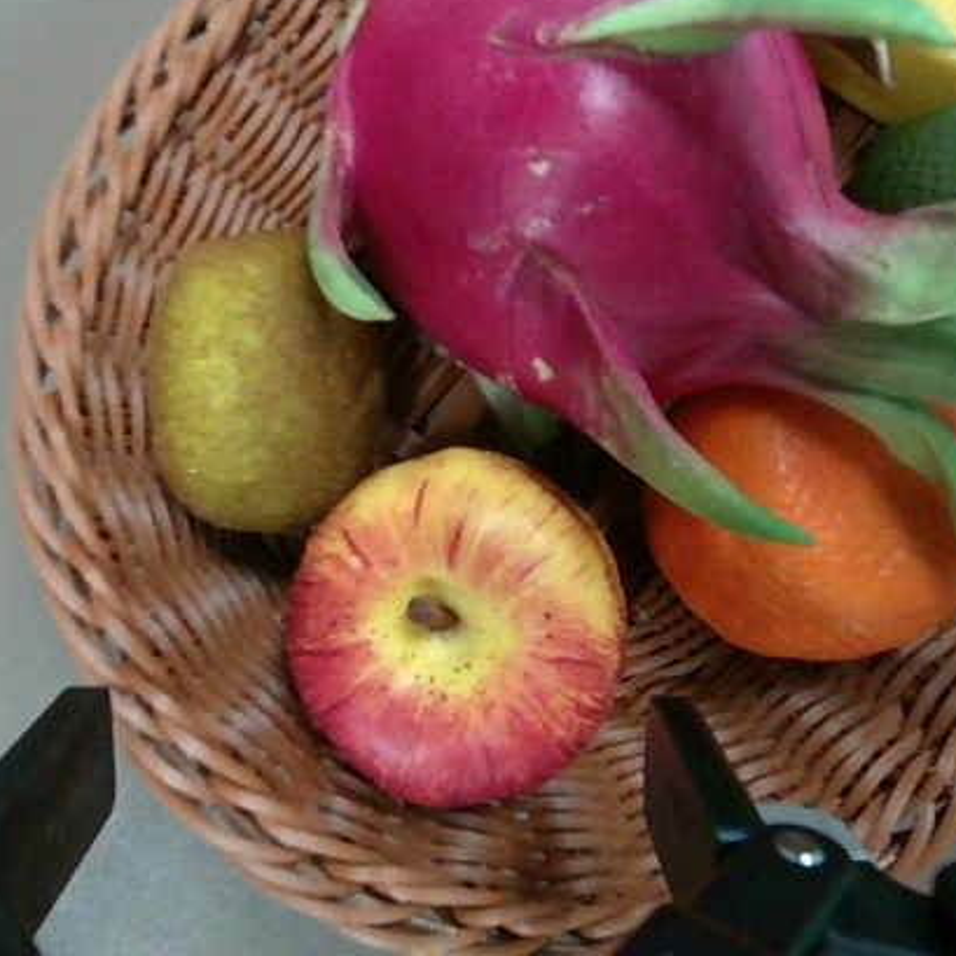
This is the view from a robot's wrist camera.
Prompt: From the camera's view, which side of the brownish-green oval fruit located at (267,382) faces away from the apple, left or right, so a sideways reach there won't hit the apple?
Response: Left

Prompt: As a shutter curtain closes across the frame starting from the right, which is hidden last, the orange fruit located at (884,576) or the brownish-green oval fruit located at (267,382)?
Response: The brownish-green oval fruit

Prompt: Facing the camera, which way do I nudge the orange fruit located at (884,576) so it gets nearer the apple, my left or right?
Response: Right

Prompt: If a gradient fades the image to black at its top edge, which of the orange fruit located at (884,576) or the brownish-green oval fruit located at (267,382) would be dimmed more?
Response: The brownish-green oval fruit

